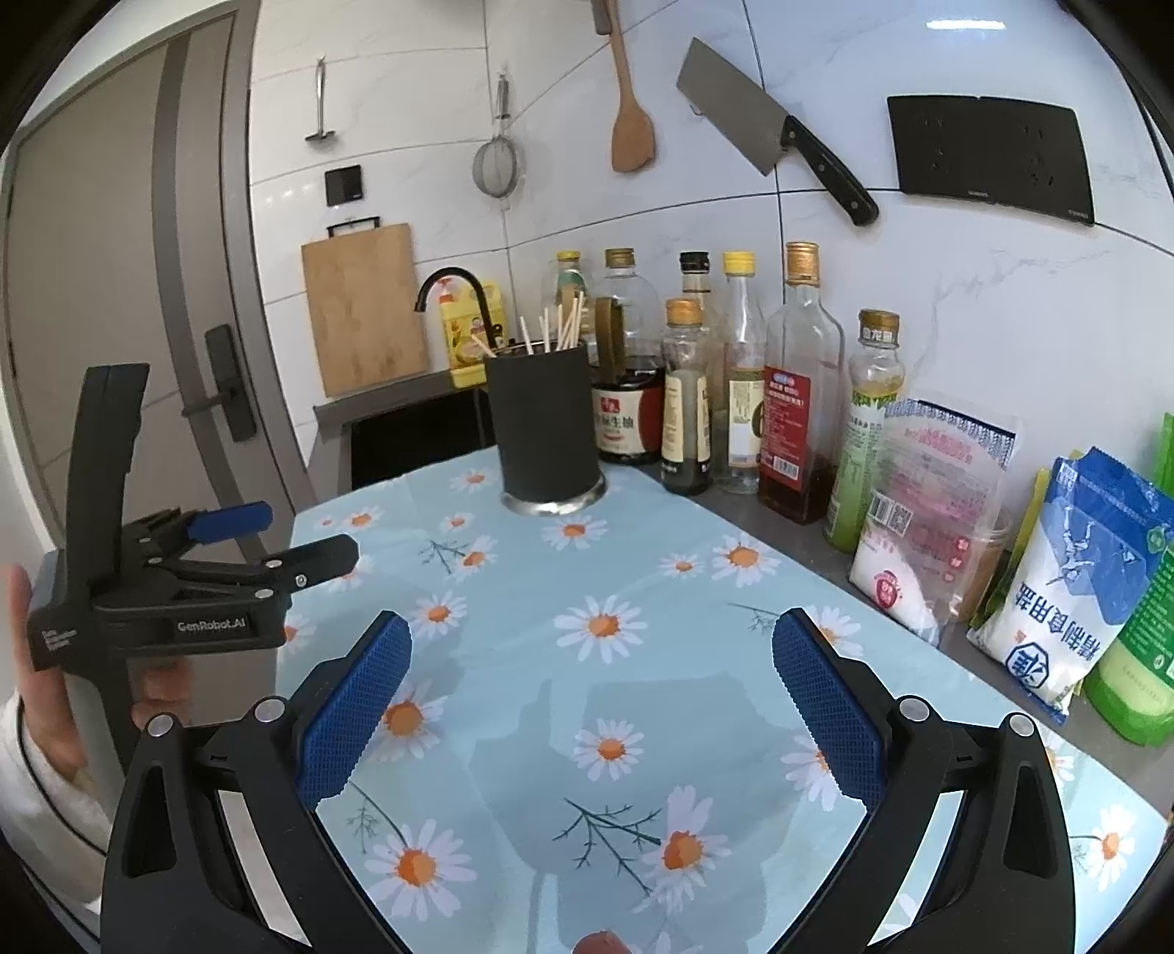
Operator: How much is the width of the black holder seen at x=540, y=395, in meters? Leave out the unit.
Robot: 0.098
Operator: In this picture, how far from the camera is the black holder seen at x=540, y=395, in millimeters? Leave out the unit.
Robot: 414
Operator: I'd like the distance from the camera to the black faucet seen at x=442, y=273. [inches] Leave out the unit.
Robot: 30.3
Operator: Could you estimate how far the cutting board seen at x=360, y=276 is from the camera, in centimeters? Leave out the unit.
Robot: 82.6
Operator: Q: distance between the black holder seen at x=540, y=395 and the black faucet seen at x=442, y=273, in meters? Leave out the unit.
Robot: 0.536
